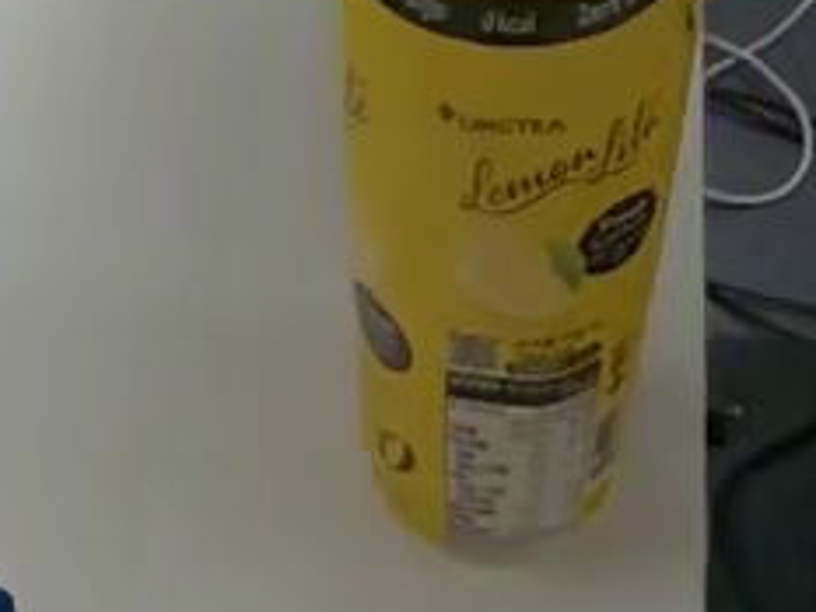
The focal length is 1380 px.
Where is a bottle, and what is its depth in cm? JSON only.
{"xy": [520, 36], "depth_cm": 21.1}
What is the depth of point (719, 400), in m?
1.008
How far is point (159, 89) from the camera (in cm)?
43.9
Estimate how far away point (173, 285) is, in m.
0.387
